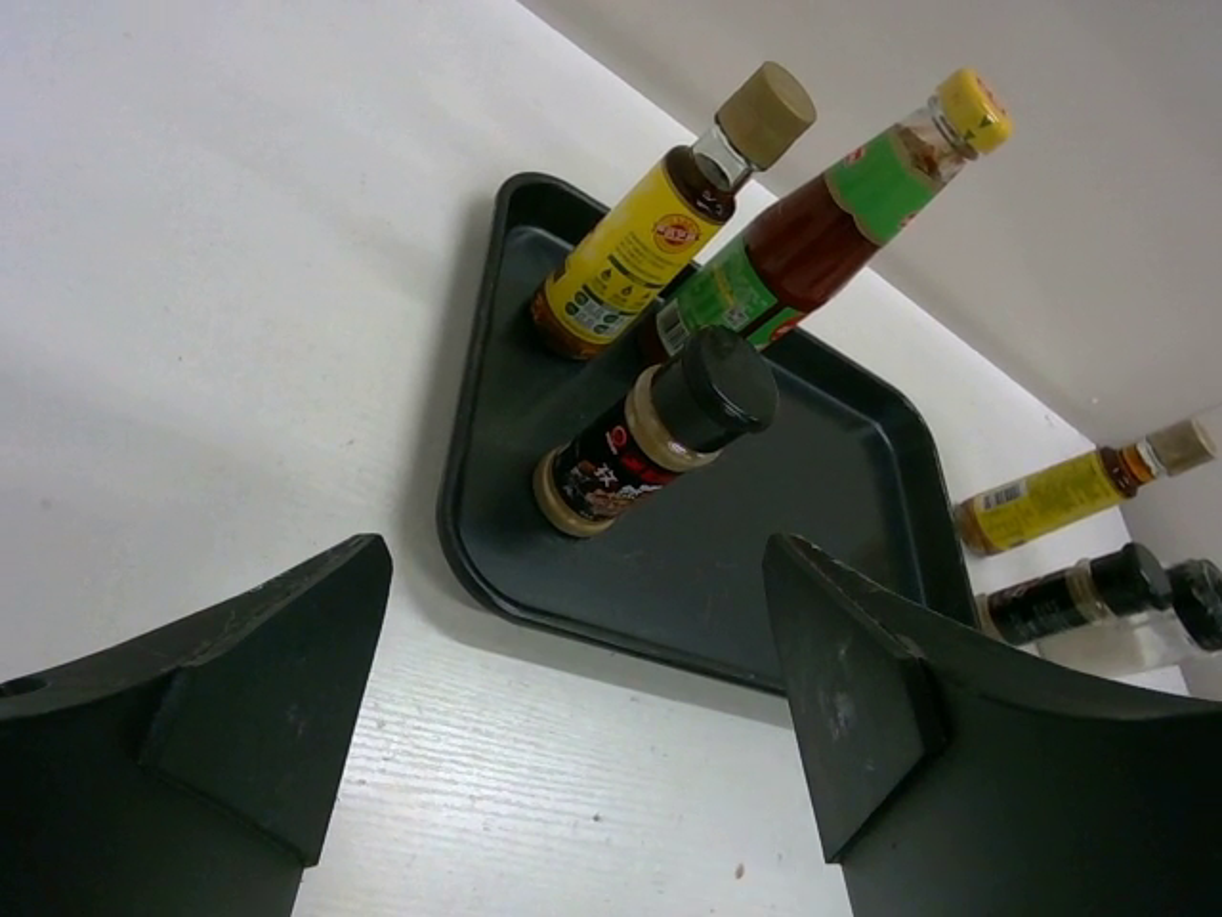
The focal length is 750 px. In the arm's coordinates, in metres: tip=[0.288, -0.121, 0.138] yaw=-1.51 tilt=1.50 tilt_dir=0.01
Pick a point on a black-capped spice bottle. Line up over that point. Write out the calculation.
Black-capped spice bottle: at (650, 430)
Spot straight below the gripper: (342, 706)
Offset right in the picture ≈ 0.062 m
Offset up in the picture ≈ 0.088 m
Picture right, in the arm's axes = (cos(yaw), sin(yaw)) = (cos(-1.51), sin(-1.51)) = (0.061, -0.998)
Picture up, in the arm's axes = (-sin(yaw), cos(yaw)) = (0.998, 0.061)
Move = offset right · picture right + offset up · picture up = 0.062 · (0.061, -0.998) + 0.088 · (0.998, 0.061) = (0.092, -0.057) m
Target = tip + move = (0.288, -0.121) + (0.092, -0.057) = (0.380, -0.178) m
Length of the move = √(0.092² + (-0.057)²) = 0.108 m
Lined up to begin with (within 0.02 m)? 0.108 ≥ 0.02, so no
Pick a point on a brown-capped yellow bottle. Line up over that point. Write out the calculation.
Brown-capped yellow bottle: at (640, 237)
Spot straight below the gripper: (342, 706)
Offset right in the picture ≈ 0.056 m
Offset up in the picture ≈ 0.181 m
Picture right, in the arm's axes = (cos(yaw), sin(yaw)) = (cos(-1.51), sin(-1.51)) = (0.061, -0.998)
Picture up, in the arm's axes = (-sin(yaw), cos(yaw)) = (0.998, 0.061)
Move = offset right · picture right + offset up · picture up = 0.056 · (0.061, -0.998) + 0.181 · (0.998, 0.061) = (0.184, -0.045) m
Target = tip + move = (0.288, -0.121) + (0.184, -0.045) = (0.472, -0.166) m
Length of the move = √(0.184² + (-0.045)²) = 0.189 m
Lined up to begin with (within 0.02 m)? 0.189 ≥ 0.02, so no
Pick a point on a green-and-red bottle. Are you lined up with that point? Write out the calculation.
Green-and-red bottle: at (821, 228)
Spot straight below the gripper: (342, 706)
Offset right in the picture ≈ 0.123 m
Offset up in the picture ≈ 0.195 m
Picture right, in the arm's axes = (cos(yaw), sin(yaw)) = (cos(-1.51), sin(-1.51)) = (0.061, -0.998)
Picture up, in the arm's axes = (-sin(yaw), cos(yaw)) = (0.998, 0.061)
Move = offset right · picture right + offset up · picture up = 0.123 · (0.061, -0.998) + 0.195 · (0.998, 0.061) = (0.202, -0.111) m
Target = tip + move = (0.288, -0.121) + (0.202, -0.111) = (0.490, -0.232) m
Length of the move = √(0.202² + (-0.111)²) = 0.230 m
Lined up (within 0.02 m)? 0.230 ≥ 0.02, so no
